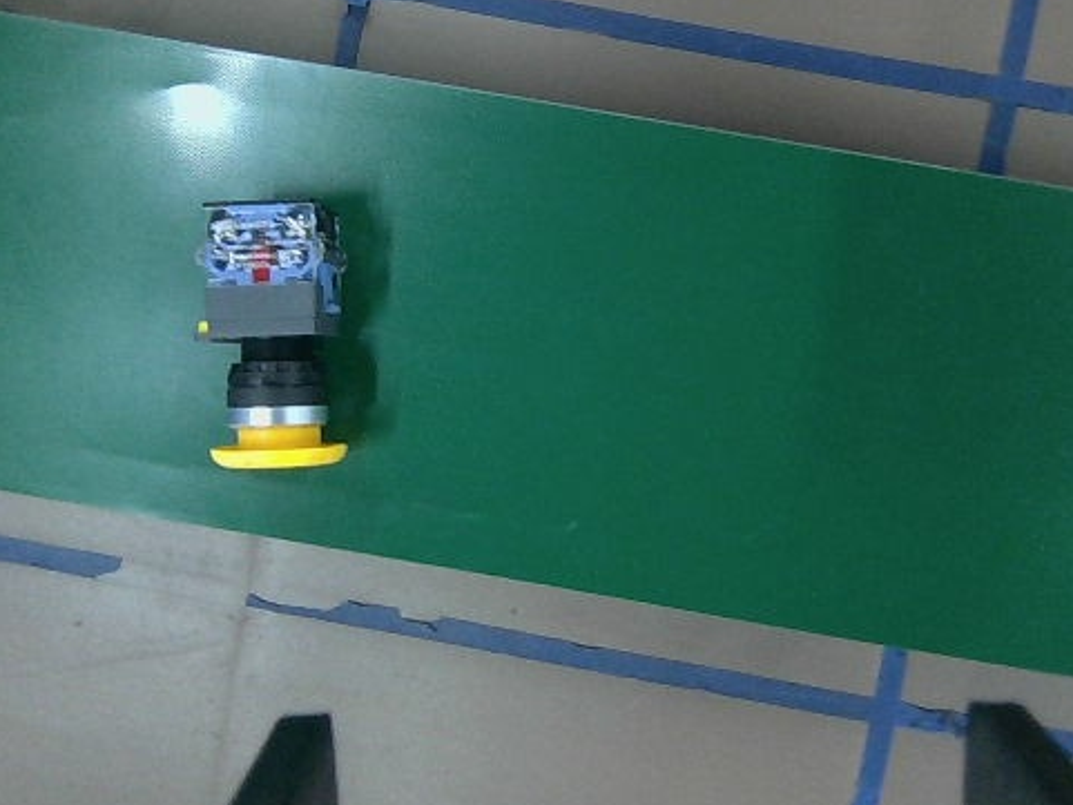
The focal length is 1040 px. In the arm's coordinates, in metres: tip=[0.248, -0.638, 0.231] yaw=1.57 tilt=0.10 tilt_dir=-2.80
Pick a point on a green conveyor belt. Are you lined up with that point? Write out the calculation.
Green conveyor belt: pixel (679, 366)
Going straight down, the gripper lands at: (628, 539)
Gap right in the picture ~ 0.017 m
Gap up in the picture ~ 0.054 m
Picture right, in the arm's axes = (cos(yaw), sin(yaw)) = (cos(1.57), sin(1.57)) = (0.001, 1.000)
Picture up, in the arm's axes = (-sin(yaw), cos(yaw)) = (-1.000, 0.001)
Move = gap right * picture right + gap up * picture up = 0.017 * (0.001, 1.000) + 0.054 * (-1.000, 0.001) = (-0.054, 0.017) m
Goal = tip + move = (0.248, -0.638) + (-0.054, 0.017) = (0.194, -0.621) m
Length of the move = sqrt((-0.054)**2 + 0.017**2) = 0.057 m
Lined up (within 0.02 m)? 0.057 >= 0.02, so no
